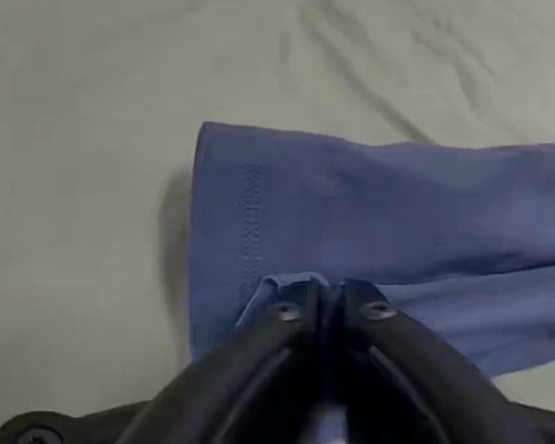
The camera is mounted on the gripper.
I'm trying to tell which is farther from the camera, pixel (32,109) or pixel (101,18). Answer: pixel (101,18)
I'm trying to tell which is farther from the camera, pixel (176,300) or pixel (293,126). Answer: pixel (293,126)
please estimate depth for pixel (120,368)
In inches, please. Just the number. Answer: 4.9
what is distance of pixel (26,248) to the camera
In inches, please. Just the number. Answer: 5.2
From the camera, how far is pixel (442,255) (inches)? Just the number. Answer: 5.6
